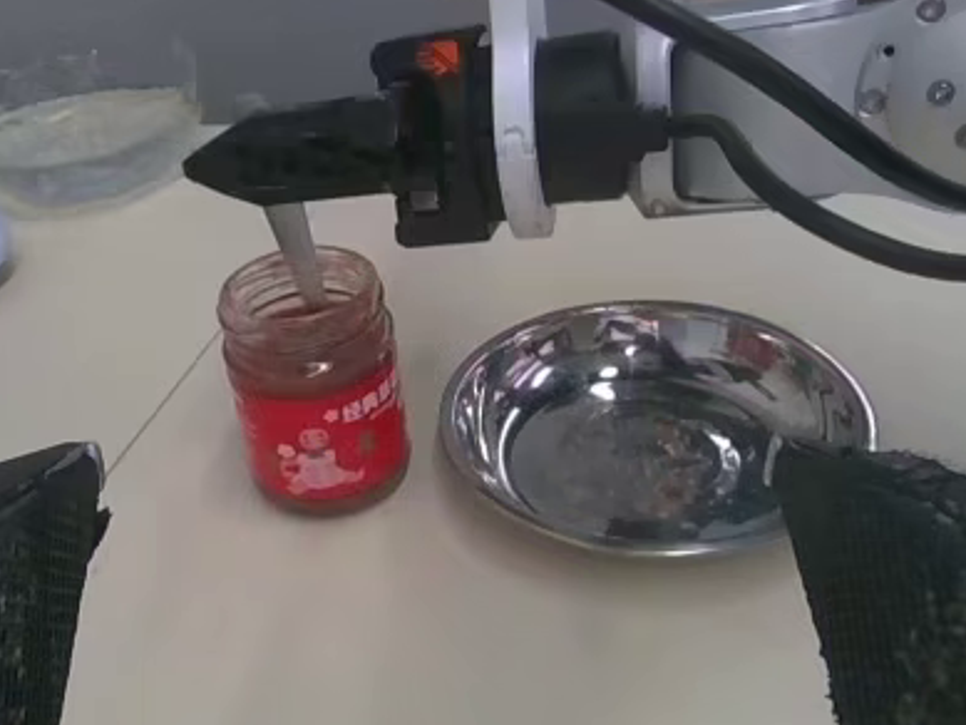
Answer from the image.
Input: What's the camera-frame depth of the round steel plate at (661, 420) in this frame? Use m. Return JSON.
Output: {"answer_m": 0.344}
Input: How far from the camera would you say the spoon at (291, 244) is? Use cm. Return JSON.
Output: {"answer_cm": 30.3}
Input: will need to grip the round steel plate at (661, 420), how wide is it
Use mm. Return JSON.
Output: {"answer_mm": 136}
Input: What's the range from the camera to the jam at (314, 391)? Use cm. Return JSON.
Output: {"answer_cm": 29.9}
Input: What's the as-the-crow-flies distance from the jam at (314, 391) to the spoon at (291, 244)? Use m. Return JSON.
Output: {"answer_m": 0.046}
